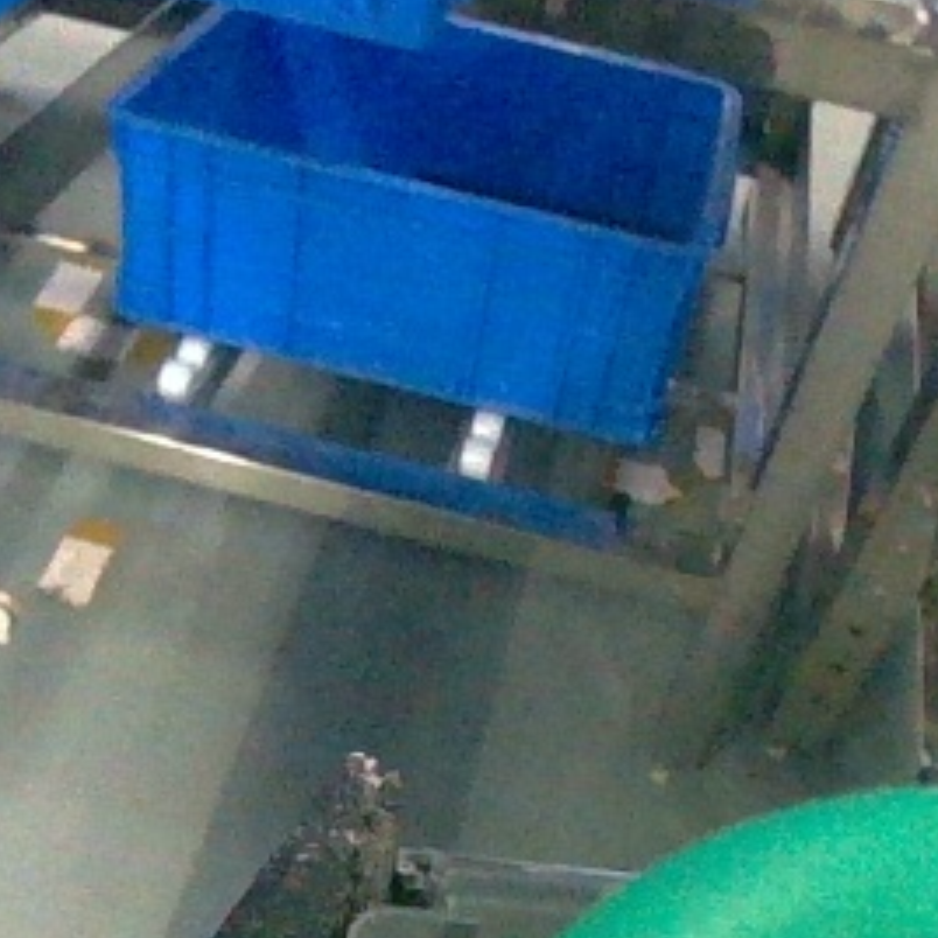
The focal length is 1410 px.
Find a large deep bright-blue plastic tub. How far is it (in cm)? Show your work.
Position in the image: (477, 215)
Edges: (113, 126), (701, 270)
Size in pixels = √((701 − 113)² + (270 − 126)²) = 605 px
True size ≈ 40.8 cm
Depth = focal length × true size ÷ size in pixels = 1410 × 40.8 ÷ 605 = 95.1 cm
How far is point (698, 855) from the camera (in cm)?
7.5
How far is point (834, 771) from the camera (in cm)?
116.2
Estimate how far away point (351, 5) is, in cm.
50.9
